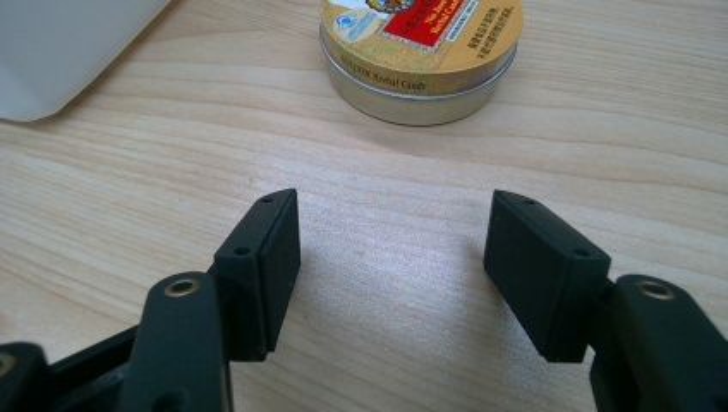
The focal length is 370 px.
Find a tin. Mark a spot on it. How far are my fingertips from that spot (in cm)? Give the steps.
Where the fingertips would meet: at (392, 227), depth: about 11.2 cm
Tin: at (421, 52), depth: about 11.7 cm
Forward = object depth - fingertip depth = 11.7 - 11.2 = 0.5 cm
Right of the fingertips: about 0.9 cm
Down from the fingertips: about -5.5 cm
Straight-line distance = sqrt(forward^2 + right^2 + down^2) = sqrt(0.5^2 + 0.9^2 + (-5.5)^2) = 5.6 cm
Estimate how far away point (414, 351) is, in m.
0.096
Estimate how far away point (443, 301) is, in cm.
10.3
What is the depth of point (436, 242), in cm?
11.1
